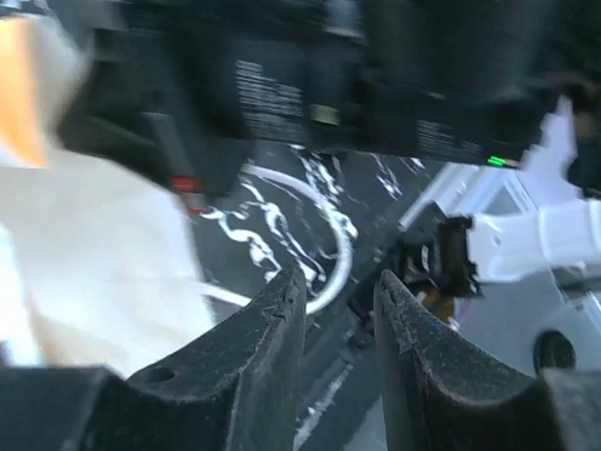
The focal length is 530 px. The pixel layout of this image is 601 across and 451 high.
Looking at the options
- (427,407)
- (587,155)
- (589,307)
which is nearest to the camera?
(427,407)

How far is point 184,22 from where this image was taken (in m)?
0.155

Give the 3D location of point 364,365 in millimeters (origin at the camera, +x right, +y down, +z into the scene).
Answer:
(74, 159, 598)

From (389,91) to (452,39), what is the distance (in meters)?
0.054

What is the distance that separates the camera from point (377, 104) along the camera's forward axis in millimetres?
157

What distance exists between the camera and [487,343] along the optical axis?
0.708m

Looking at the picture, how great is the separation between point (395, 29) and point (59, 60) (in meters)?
0.159

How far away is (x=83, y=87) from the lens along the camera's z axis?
21.1 cm

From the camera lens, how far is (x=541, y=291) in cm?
79.1

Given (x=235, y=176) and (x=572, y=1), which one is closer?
(x=572, y=1)

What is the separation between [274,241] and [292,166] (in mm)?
91

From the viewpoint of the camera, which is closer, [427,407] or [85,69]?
[427,407]

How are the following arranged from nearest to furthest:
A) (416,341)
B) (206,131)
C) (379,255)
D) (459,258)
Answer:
1. (416,341)
2. (206,131)
3. (459,258)
4. (379,255)

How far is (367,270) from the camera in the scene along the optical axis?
627 millimetres

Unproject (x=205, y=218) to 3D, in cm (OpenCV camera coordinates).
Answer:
(-9.3, -0.7, 53.3)

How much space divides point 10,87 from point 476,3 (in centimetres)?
20.8

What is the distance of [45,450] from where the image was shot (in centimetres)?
3.2

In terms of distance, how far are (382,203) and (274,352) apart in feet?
1.893

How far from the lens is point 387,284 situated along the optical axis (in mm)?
126

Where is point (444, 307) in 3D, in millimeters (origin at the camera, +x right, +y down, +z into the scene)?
(186, 105, 666)

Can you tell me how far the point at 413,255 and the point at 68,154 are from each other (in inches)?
17.49

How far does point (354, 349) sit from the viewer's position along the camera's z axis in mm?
596

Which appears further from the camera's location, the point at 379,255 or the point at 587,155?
the point at 379,255
